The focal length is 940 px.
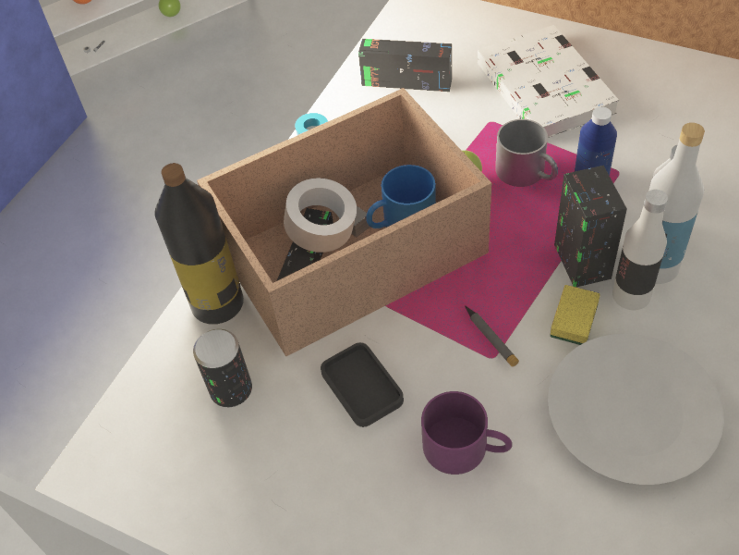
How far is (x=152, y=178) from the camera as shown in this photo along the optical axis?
8.781ft

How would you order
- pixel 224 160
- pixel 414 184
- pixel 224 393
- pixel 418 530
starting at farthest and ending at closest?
pixel 224 160, pixel 414 184, pixel 224 393, pixel 418 530

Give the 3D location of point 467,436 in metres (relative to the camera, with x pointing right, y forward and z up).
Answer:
(0.142, 1.354, -0.229)

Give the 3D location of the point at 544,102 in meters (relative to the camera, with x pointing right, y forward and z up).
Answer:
(0.322, 1.720, 0.322)

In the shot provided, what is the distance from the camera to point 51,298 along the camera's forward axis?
243.8cm

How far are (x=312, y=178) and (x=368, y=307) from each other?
0.26 m

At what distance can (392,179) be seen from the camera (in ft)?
5.17

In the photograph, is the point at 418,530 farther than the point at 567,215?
No

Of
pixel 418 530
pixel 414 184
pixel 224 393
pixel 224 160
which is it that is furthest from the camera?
pixel 224 160

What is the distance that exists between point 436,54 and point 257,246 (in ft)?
1.65

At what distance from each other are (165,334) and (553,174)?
27.62 inches

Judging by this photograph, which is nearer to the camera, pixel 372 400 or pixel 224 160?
pixel 372 400

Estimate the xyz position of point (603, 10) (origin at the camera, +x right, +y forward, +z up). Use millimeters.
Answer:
(464, 1852, 528)

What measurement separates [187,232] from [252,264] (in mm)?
103

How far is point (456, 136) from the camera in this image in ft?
5.67

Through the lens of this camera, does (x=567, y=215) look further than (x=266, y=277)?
Yes

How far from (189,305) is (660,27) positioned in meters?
1.06

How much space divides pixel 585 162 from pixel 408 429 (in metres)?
0.56

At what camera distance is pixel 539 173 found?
1627 millimetres

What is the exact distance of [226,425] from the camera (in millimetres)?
1398

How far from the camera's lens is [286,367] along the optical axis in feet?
4.76

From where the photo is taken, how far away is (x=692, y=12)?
69.61 inches

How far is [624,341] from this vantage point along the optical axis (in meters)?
1.41
